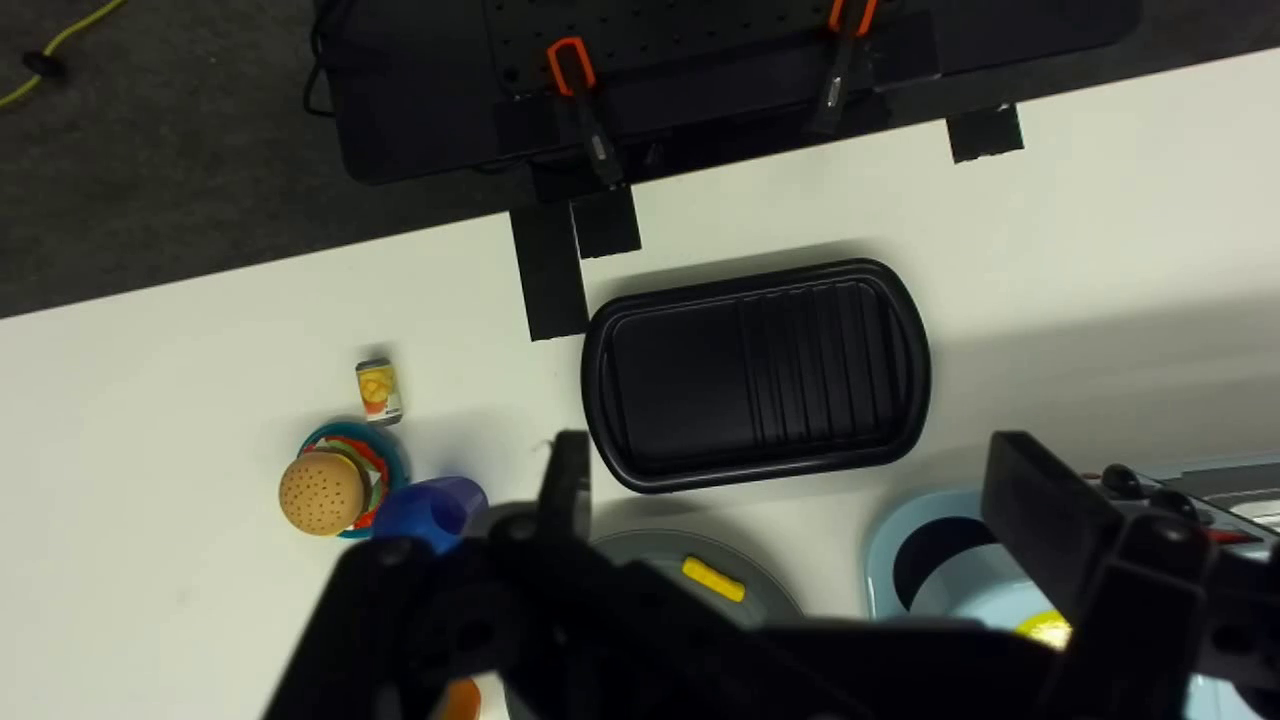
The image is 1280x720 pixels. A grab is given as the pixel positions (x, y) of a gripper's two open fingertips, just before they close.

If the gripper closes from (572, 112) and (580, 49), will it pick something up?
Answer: No

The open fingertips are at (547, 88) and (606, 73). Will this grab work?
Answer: Yes

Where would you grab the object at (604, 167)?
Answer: [[562, 120], [608, 100]]

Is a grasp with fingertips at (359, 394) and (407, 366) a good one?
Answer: Yes

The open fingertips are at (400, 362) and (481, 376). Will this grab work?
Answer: No

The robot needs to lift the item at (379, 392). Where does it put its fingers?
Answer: [[343, 367], [422, 410]]

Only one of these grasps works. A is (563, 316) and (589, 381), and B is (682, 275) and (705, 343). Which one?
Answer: B

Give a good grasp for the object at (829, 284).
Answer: [[731, 253], [760, 349]]

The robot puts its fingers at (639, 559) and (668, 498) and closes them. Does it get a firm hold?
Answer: No

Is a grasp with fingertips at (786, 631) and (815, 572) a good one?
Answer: No

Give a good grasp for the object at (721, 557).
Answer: [[707, 595], [734, 535]]

